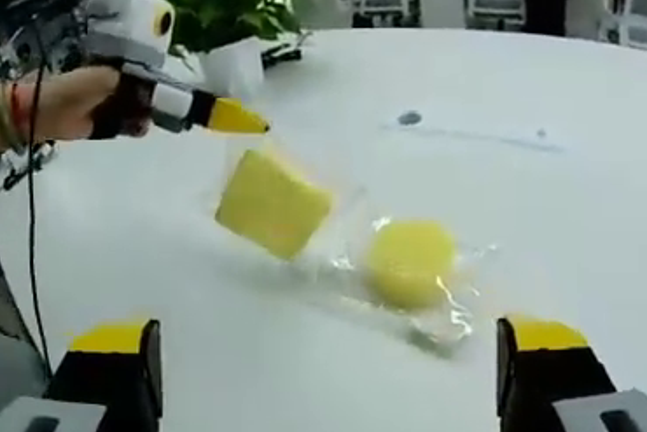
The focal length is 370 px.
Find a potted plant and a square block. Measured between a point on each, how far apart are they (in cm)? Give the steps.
Potted plant: at (229, 2), depth ≈ 70.9 cm
Square block: at (273, 202), depth ≈ 31.6 cm
Difference across the image ≈ 40.4 cm
Depth difference = 70.9 − 31.6 = 39.3 cm
Straight-line distance = √(difference across the image² + depth difference²) = √(40.4² + 39.3²) = 56.4 cm
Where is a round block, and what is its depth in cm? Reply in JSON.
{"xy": [410, 261], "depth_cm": 29.9}
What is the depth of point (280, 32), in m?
0.810
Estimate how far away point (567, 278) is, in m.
0.277
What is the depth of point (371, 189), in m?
0.454
